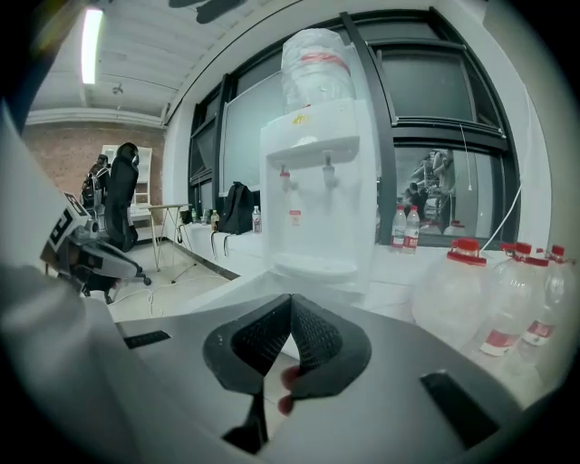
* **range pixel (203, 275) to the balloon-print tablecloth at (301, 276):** no balloon-print tablecloth visible
